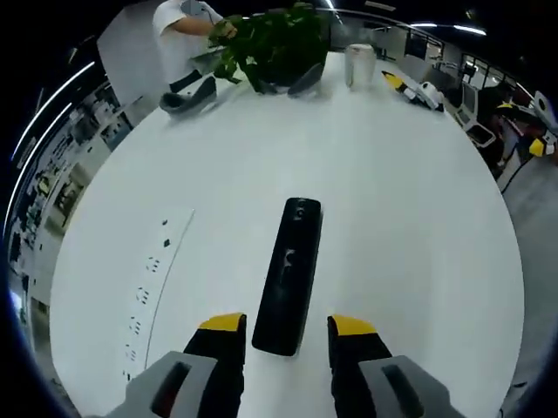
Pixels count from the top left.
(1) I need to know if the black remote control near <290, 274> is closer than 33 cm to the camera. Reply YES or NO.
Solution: YES
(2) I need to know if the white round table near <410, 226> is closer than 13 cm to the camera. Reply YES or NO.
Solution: NO
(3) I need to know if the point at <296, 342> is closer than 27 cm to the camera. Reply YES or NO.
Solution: YES
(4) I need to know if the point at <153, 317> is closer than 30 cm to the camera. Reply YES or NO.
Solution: YES
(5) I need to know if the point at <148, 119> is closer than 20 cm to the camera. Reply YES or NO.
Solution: NO
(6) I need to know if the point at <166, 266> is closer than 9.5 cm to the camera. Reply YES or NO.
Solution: NO
